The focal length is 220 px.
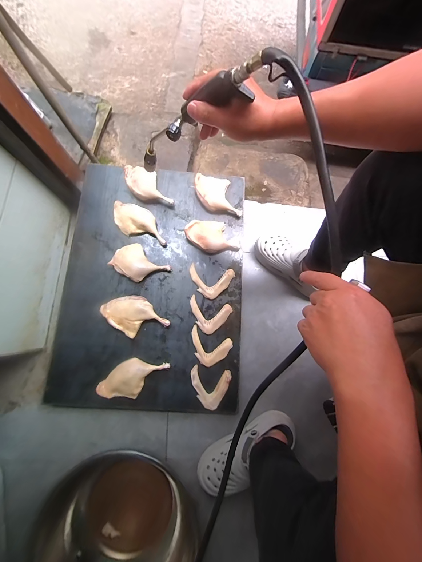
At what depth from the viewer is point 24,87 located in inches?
32.48

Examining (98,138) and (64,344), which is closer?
(64,344)

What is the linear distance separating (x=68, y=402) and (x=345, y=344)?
0.635 meters

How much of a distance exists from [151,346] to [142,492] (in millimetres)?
476

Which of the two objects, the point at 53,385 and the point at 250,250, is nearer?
the point at 53,385

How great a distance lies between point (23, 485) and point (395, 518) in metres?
0.651

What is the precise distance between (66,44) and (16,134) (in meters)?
1.862

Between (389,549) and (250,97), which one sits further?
(250,97)

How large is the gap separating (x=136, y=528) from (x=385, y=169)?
35.79 inches

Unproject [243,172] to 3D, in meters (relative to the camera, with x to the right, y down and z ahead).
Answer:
(0.140, -0.463, 0.923)

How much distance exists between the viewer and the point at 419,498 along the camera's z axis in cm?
14.9

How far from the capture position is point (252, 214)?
742mm

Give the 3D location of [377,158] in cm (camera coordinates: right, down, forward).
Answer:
(22.4, -16.5, 29.2)

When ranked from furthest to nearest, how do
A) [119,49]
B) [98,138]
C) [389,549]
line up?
[119,49] → [98,138] → [389,549]

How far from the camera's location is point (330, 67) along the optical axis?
0.911 metres

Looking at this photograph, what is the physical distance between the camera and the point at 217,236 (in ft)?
2.065

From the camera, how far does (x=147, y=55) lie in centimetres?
155.6

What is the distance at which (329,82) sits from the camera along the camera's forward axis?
95.6 centimetres

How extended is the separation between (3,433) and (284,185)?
4.030ft

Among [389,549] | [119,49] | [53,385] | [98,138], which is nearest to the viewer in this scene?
[389,549]

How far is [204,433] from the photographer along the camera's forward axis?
599 mm

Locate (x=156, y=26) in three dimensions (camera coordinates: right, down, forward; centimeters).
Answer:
(-39.9, -188.2, 160.7)

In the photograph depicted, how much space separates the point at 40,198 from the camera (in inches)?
22.11
